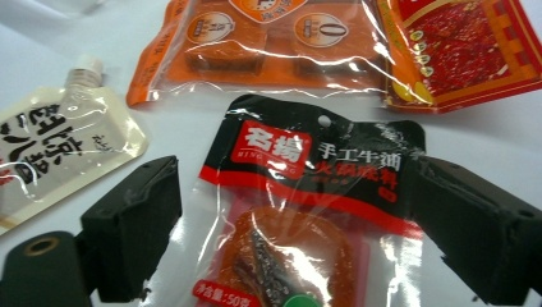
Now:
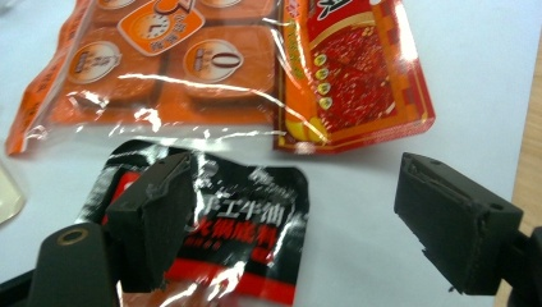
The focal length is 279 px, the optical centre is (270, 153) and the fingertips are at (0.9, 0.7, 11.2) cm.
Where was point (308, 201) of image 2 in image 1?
[425, 151]
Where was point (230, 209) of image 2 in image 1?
[348, 155]
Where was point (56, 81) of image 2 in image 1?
[172, 45]
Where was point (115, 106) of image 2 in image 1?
[229, 67]
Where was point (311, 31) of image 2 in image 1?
[403, 11]
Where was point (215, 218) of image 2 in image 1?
[335, 161]
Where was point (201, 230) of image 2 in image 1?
[324, 171]
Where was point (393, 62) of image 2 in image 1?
[501, 30]
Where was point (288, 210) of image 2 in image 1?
[405, 158]
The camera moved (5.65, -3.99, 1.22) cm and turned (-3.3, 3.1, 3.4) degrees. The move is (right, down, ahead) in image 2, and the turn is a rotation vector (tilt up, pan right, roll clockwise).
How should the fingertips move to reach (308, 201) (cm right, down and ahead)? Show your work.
In image 1: (425, 151)
Lens distortion: small
Corrected for the turn = (425, 151) rotated by (3.3, -3.1, -3.4) degrees = (405, 127)
Parallax in x = 405 − 308 = 97 px
Pixels from centre = 405 − 270 = 135 px
Depth = (focal length × move right − pixels from centre × move ahead) / parallax = (279 × 5.65 − 135 × 1.22) / 97 = (1576.35 − 164.7) / 97 = 1411.65 / 97 = 14.6 cm
Right of the camera = (x − centre x) × depth / focal length = (308 − 270) × 14.6 / 279 = 2.0 cm
Down from the camera = (y − centre y) × depth / focal length = (201 − 153) × 14.6 / 279 = 2.5 cm
From the fingertips = (right, down, depth) − fingertips = (2.0, 2.5, 14.6) − (0.9, 0.7, 11.2) = (1.1, 1.8, 3.4) cm
Is that point where the fingertips would close? no
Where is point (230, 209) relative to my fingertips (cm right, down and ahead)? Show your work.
In image 1: (348, 155)
Lens distortion: small
Corrected for the turn = (348, 155) rotated by (3.3, -3.1, -3.4) degrees = (332, 135)
Parallax in x = 332 − 230 = 102 px
Pixels from centre = 332 − 270 = 62 px
Depth = (focal length × move right − pixels from centre × move ahead) / parallax = (279 × 5.65 − 62 × 1.22) / 102 = (1576.35 − 75.64) / 102 = 1500.71 / 102 = 14.7 cm
Right of the camera = (x − centre x) × depth / focal length = (230 − 270) × 14.7 / 279 = -2.1 cm
Down from the camera = (y − centre y) × depth / focal length = (209 − 153) × 14.7 / 279 = 3.0 cm
From the fingertips = (right, down, depth) − fingertips = (-2.1, 3.0, 14.7) − (0.9, 0.7, 11.2) = (-3.0, 2.3, 3.5) cm
Is that point where the fingertips would close? no
